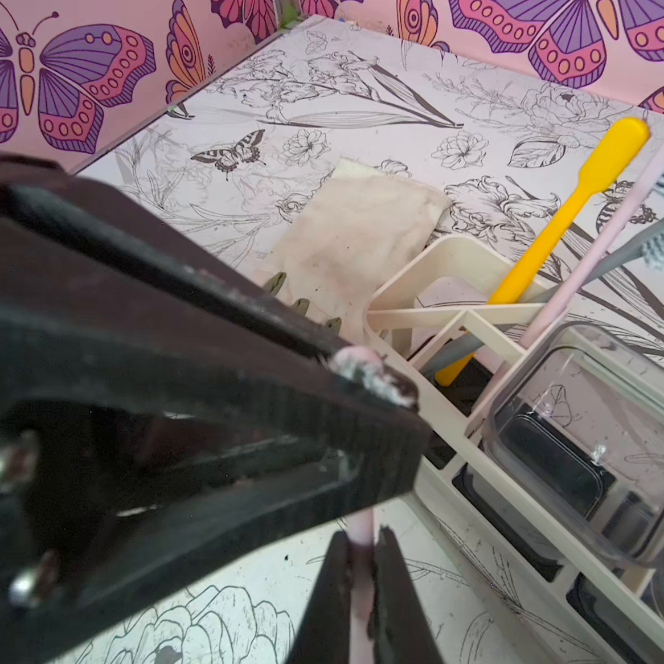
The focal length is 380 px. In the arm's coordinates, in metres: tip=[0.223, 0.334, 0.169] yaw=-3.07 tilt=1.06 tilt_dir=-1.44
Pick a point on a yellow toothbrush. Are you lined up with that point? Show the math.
Yellow toothbrush: pixel (623, 140)
Spot straight below the gripper: (364, 554)
Error right in the picture ≈ 0.094 m
Error up in the picture ≈ 0.120 m
Picture right, in the arm's axes = (cos(yaw), sin(yaw)) = (cos(-3.07), sin(-3.07)) = (-0.997, -0.072)
Picture up, in the arm's axes = (-sin(yaw), cos(yaw)) = (0.072, -0.997)
Move = error right * picture right + error up * picture up = 0.094 * (-0.997, -0.072) + 0.120 * (0.072, -0.997) = (-0.085, -0.126) m
New position = tip + move = (0.223, 0.334) + (-0.085, -0.126) = (0.138, 0.208) m
Length of the move = sqrt((-0.085)^2 + (-0.126)^2) = 0.152 m
Lined up (within 0.02 m)? 0.152 >= 0.02, so no
